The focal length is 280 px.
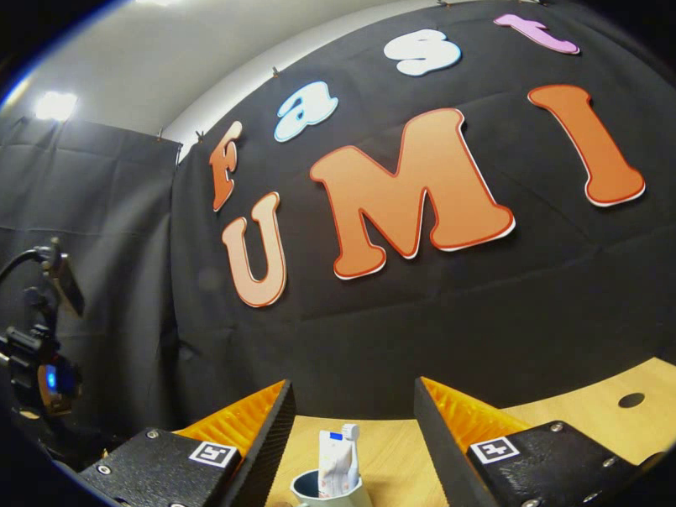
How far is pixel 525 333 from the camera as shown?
0.335 metres

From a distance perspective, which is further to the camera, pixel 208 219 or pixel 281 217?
pixel 208 219

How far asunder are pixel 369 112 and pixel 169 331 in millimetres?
1077

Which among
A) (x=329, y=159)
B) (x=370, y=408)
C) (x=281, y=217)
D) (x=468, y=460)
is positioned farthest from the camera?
(x=281, y=217)

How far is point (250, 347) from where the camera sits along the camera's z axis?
717 millimetres

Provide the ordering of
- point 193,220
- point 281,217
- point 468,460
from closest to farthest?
point 468,460
point 281,217
point 193,220

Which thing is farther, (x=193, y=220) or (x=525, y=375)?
(x=193, y=220)

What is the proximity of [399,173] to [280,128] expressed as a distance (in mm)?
448

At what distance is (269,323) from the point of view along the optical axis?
67.2cm

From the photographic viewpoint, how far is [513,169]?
0.353 metres

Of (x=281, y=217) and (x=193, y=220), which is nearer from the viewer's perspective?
(x=281, y=217)

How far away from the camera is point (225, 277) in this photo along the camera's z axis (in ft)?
2.673

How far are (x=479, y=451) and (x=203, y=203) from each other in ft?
3.589

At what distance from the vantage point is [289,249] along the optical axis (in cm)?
64.0

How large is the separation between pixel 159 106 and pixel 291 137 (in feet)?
5.931

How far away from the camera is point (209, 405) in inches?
32.05

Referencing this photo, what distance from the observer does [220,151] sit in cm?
91.6

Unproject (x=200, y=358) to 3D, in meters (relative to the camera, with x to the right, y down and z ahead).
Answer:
(-0.529, 0.441, 0.860)

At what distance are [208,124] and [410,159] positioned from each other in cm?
121.1

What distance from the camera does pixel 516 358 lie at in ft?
1.110

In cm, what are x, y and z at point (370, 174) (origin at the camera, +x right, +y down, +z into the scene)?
(6.2, -17.5, 50.4)

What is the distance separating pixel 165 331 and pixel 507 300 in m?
1.108

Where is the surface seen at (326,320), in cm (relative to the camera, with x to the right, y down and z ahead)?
(-2.6, 16.0, 56.2)
